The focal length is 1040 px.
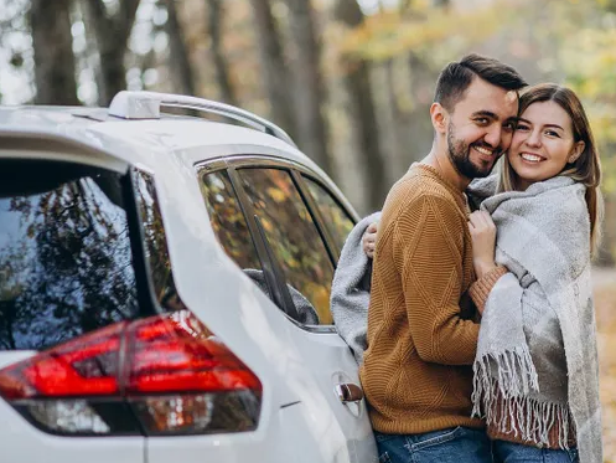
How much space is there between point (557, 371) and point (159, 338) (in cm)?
150

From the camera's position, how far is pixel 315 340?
10.0ft

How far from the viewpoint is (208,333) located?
7.87 ft

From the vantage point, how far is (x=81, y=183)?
98.4 inches

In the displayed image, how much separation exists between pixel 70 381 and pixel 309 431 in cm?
66

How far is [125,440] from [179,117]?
1.32m

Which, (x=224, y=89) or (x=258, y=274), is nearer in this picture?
(x=258, y=274)

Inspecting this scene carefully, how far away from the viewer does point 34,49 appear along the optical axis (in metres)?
7.51

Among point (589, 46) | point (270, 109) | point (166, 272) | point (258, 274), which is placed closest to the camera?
point (166, 272)

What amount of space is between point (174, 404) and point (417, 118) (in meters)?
33.8

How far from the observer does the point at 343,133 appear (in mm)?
45341

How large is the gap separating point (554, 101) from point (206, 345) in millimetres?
1738

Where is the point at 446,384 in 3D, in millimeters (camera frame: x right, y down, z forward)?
(437, 480, 3247)

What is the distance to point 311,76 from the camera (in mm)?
17279

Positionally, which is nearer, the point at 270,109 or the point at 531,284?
the point at 531,284

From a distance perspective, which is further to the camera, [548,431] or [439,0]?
[439,0]

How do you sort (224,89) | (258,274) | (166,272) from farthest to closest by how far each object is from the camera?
(224,89)
(258,274)
(166,272)

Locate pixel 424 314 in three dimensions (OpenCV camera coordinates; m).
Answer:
(0.35, 0.25, 3.09)

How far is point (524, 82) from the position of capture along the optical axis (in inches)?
141

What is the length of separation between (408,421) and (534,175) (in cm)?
98

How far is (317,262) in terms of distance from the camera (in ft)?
12.7

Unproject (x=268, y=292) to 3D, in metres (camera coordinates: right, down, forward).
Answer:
(-0.11, 0.18, 3.01)

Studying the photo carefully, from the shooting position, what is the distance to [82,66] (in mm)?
17074
